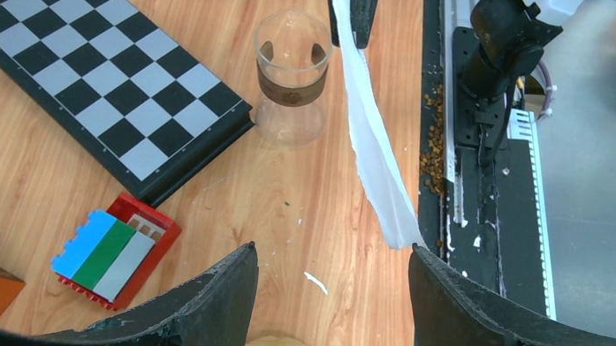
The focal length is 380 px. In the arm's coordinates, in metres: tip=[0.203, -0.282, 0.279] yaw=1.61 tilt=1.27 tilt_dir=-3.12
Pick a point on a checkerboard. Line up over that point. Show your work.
Checkerboard: at (135, 98)
Going straight down, the gripper lands at: (313, 319)
Error right in the picture ≈ -0.205 m
Error up in the picture ≈ 0.227 m
Picture right, in the arm's axes = (cos(yaw), sin(yaw)) = (cos(1.61), sin(1.61)) = (-0.039, 0.999)
Picture up, in the arm's axes = (-sin(yaw), cos(yaw)) = (-0.999, -0.039)
Move = error right × picture right + error up × picture up = -0.205 × (-0.039, 0.999) + 0.227 × (-0.999, -0.039) = (-0.219, -0.214) m
New position = tip + move = (0.203, -0.282) + (-0.219, -0.214) = (-0.016, -0.496) m
Distance to move = √((-0.219)² + (-0.214)²) = 0.306 m
Lined up before moving (within 0.02 m)? 0.306 ≥ 0.02, so no
